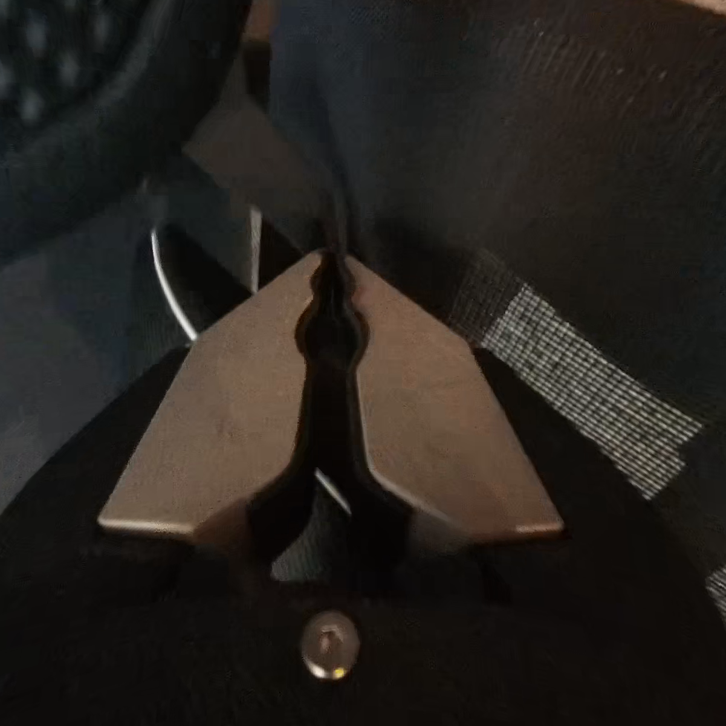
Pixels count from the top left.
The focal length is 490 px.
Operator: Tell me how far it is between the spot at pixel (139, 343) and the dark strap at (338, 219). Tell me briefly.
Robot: That's roughly 16.3 cm.
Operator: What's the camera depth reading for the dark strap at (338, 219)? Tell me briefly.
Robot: It's roughly 15.7 cm from the lens.
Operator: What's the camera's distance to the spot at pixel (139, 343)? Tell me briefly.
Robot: I'd estimate 26.4 cm.
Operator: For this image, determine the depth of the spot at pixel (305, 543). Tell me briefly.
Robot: 16.2 cm from the camera.
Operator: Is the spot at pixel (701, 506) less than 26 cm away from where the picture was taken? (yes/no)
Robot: yes
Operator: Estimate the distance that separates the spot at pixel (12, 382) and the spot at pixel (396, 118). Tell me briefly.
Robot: Around 25.4 cm.
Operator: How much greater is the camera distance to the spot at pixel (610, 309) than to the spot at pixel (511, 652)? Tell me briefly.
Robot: It's 6.3 cm farther away.
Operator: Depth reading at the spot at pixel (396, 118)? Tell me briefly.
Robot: That's 13.8 cm.
